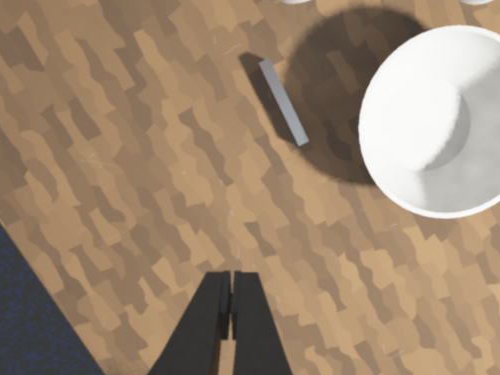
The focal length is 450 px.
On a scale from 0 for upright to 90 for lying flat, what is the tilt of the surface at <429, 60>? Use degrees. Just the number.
36
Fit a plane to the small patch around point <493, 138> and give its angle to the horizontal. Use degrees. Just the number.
54
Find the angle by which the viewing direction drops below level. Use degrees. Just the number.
82
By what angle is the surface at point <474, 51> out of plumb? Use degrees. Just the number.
28
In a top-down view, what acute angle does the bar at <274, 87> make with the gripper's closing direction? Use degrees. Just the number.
63
